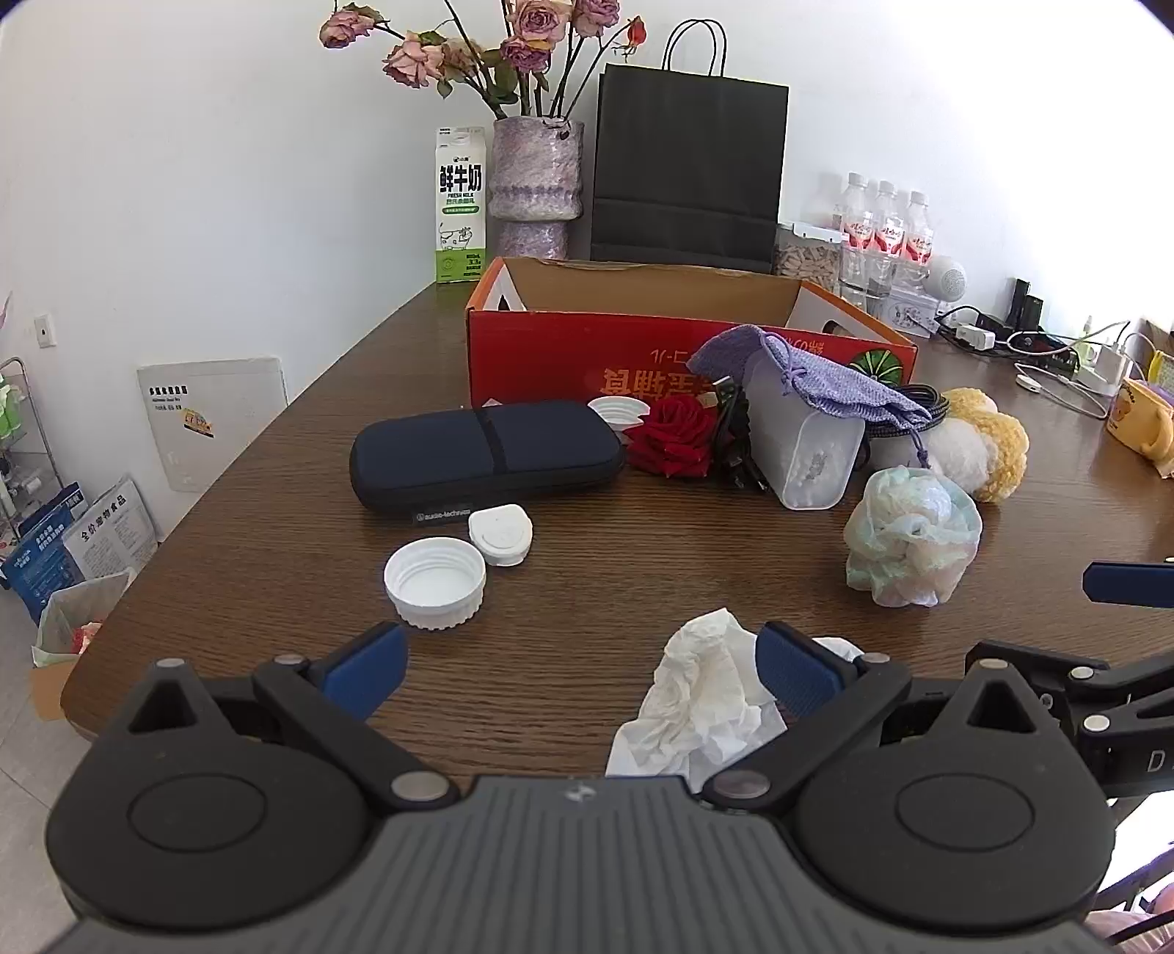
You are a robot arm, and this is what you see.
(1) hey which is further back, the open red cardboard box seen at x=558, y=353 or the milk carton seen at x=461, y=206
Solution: The milk carton
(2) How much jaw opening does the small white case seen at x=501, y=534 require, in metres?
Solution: 0.03 meters
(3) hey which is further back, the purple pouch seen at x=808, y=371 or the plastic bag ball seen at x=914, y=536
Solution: The purple pouch
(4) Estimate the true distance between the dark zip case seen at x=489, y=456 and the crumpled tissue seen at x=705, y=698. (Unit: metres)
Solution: 0.16 meters
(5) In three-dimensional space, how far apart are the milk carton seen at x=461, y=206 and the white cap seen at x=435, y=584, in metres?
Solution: 0.65 meters
